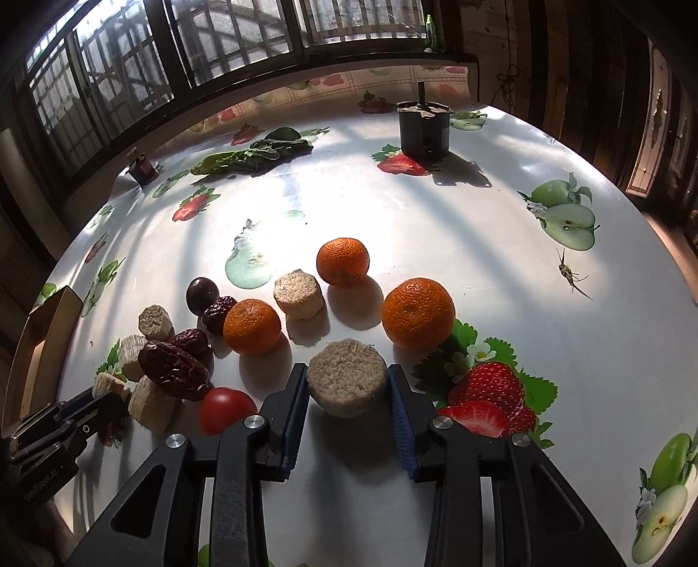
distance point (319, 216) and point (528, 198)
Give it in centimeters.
My estimate is 19.7 centimeters.
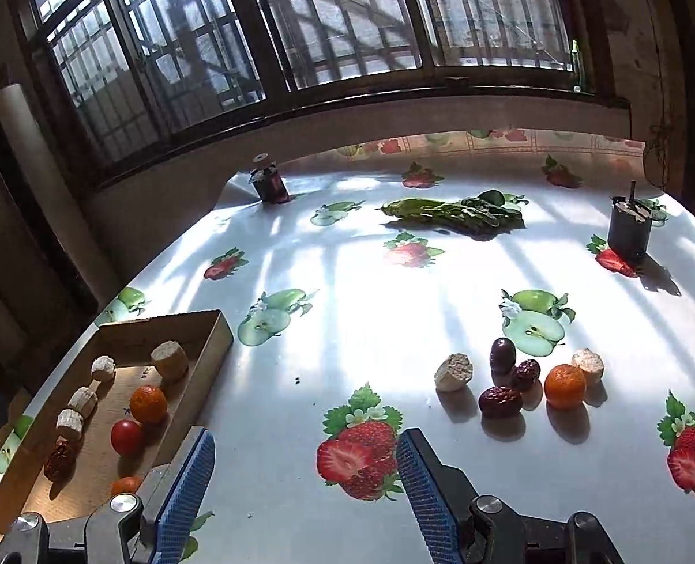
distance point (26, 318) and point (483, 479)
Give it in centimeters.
My estimate is 218.3 centimeters.
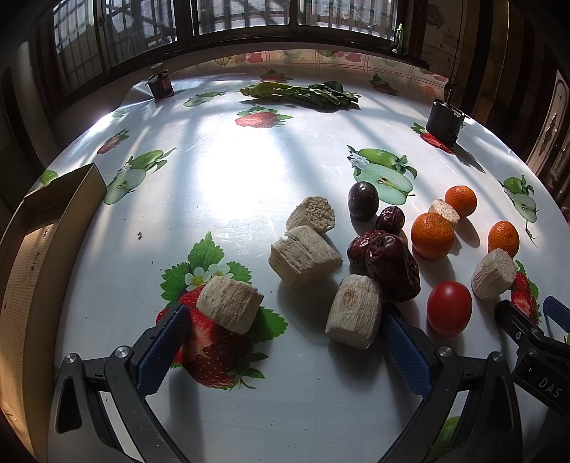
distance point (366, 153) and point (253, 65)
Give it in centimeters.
My estimate is 44.1 centimeters.
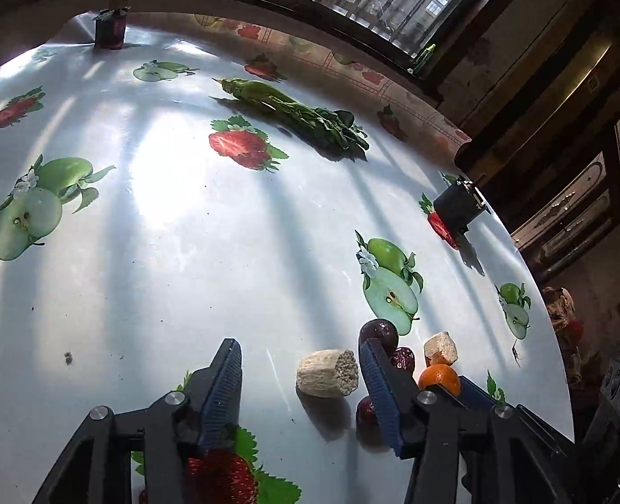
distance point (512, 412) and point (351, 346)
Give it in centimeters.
My estimate is 10.7 centimeters.
